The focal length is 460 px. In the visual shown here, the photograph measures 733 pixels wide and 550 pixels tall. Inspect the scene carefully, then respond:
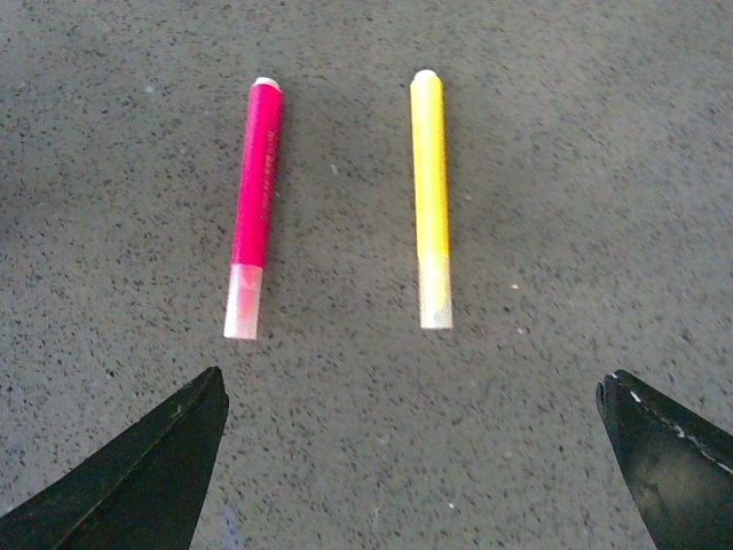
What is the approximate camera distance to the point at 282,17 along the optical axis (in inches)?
9.67

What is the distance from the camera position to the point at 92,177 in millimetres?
233

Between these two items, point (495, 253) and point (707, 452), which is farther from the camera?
point (495, 253)

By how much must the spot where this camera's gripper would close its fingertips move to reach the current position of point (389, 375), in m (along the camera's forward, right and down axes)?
(0.122, 0.003, 0.024)

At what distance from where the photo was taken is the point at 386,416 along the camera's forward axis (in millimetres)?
220

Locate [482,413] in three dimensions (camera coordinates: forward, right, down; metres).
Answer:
(0.221, 0.056, 0.064)

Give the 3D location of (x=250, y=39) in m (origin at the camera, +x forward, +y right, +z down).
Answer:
(0.244, -0.063, -0.130)

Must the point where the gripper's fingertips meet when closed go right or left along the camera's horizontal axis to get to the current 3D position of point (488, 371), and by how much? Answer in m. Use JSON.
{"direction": "right", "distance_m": 0.051}

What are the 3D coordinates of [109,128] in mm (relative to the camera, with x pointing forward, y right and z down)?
(236, -135, -79)

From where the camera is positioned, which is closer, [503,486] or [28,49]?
[503,486]

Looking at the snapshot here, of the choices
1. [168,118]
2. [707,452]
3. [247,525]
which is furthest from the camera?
[168,118]

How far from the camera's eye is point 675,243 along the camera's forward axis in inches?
9.12

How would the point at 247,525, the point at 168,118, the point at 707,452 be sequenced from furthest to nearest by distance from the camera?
the point at 168,118, the point at 247,525, the point at 707,452

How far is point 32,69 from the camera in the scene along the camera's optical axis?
9.45 inches

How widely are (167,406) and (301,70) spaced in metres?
0.209

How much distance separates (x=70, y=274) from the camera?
226 millimetres

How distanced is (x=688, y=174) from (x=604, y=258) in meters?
0.065

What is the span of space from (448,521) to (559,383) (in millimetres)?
85

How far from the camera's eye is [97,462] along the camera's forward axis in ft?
0.227

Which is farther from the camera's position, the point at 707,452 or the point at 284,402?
the point at 284,402

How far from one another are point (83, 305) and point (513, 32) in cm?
26.6

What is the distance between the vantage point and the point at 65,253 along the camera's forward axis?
0.227 metres

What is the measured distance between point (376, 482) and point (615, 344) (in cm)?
13.6

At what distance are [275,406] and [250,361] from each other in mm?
25

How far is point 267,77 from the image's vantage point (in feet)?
0.792

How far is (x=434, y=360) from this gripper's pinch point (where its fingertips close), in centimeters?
12.7

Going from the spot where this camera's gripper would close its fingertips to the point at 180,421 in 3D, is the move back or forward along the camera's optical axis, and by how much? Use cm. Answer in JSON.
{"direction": "back", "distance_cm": 2.1}
